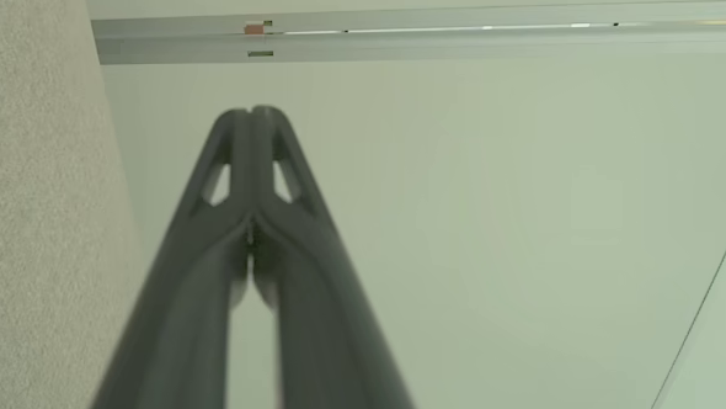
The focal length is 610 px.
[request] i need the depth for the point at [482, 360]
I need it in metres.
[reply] The depth is 1.185 m.
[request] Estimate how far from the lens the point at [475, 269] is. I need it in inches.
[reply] The point at [475, 269] sits about 40.8 in away.
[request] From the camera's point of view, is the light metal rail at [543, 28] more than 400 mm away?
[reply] yep
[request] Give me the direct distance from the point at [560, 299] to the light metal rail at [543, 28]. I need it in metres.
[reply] Somewhere around 0.486 m.
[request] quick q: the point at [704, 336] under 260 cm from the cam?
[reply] yep
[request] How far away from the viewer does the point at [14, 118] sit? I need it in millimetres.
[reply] Close to 287 mm.
